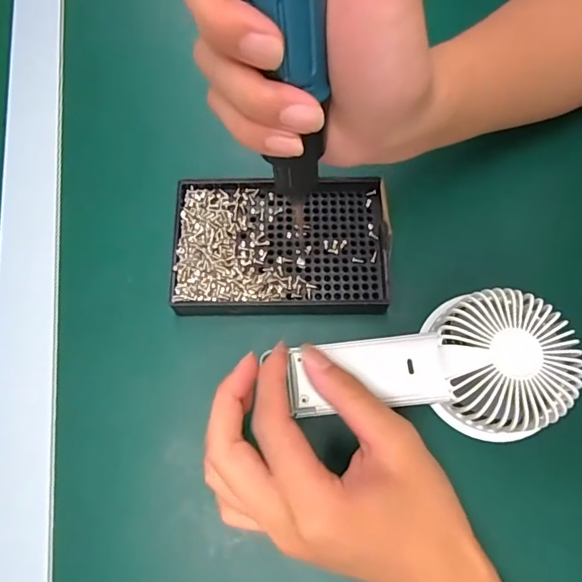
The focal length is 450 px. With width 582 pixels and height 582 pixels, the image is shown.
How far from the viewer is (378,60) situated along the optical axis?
6.37 inches

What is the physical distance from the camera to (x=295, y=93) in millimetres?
167

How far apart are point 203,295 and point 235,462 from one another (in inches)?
4.26

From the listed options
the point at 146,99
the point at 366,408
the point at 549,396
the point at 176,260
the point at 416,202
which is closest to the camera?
the point at 366,408

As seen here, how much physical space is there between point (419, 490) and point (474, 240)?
18.4 centimetres

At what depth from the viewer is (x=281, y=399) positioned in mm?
215

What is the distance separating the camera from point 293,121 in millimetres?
171

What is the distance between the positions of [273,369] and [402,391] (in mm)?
79

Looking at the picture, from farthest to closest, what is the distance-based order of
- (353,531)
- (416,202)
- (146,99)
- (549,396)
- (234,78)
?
(146,99) > (416,202) > (549,396) > (353,531) > (234,78)

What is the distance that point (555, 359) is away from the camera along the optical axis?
0.818 feet

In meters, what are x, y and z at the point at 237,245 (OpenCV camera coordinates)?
(-0.035, -0.030, 0.298)

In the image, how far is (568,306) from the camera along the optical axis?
29.5cm

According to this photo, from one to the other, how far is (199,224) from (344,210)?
0.321 ft

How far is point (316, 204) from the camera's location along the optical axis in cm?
30.9

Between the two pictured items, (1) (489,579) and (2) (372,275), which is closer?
(1) (489,579)

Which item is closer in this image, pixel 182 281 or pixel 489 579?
pixel 489 579

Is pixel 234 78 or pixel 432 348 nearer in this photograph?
pixel 234 78

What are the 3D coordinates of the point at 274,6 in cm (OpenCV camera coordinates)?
(-0.5, -9.5, 15.2)

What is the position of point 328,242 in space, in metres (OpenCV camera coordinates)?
(0.025, -0.032, 0.300)

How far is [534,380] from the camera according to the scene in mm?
249

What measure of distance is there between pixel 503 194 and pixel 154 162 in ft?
0.97

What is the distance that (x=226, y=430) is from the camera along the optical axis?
21.6cm

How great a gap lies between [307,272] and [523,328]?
13.0 centimetres
